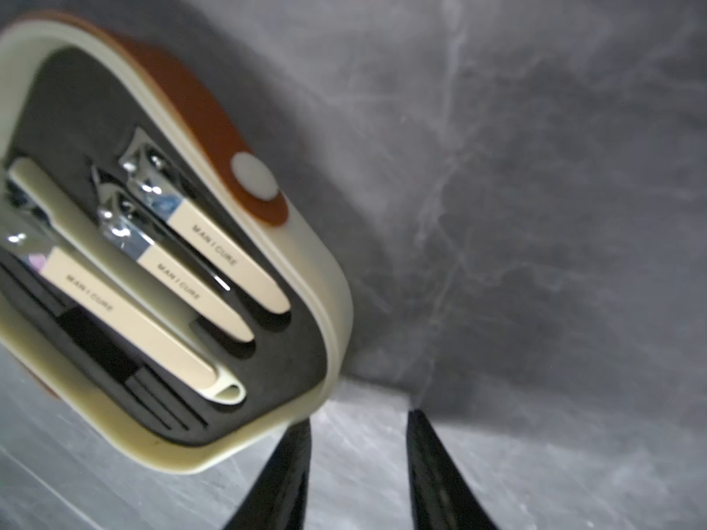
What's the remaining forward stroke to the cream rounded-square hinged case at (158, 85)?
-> 0.7 centimeters.
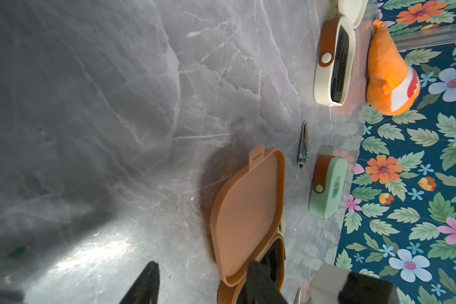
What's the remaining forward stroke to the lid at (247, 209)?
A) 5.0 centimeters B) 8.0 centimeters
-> B) 8.0 centimeters
